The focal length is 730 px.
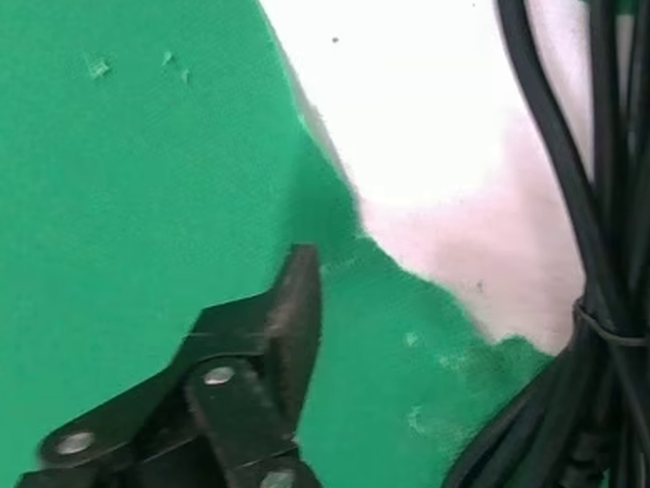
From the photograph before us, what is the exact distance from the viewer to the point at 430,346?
0.192 m

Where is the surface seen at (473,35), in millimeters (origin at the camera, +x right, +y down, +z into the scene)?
(35, -49, 168)

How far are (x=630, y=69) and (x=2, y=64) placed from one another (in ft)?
0.594

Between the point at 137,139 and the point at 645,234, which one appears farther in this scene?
the point at 137,139

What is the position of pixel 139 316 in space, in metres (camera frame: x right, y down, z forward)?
(-0.055, 0.022, 0.234)

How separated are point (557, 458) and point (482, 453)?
26 mm

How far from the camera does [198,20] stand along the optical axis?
200mm

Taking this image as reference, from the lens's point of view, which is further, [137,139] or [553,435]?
[137,139]

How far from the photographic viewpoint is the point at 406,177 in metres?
0.184

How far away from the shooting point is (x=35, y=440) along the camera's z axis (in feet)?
0.876

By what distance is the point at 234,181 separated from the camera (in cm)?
20.7

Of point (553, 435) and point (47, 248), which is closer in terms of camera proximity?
point (553, 435)

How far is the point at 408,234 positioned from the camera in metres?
0.187

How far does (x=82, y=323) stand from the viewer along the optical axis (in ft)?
0.802

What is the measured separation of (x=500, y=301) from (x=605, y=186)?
4.5 cm

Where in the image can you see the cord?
(645, 171)

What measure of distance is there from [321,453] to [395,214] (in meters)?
0.077

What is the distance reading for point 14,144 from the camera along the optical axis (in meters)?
0.239
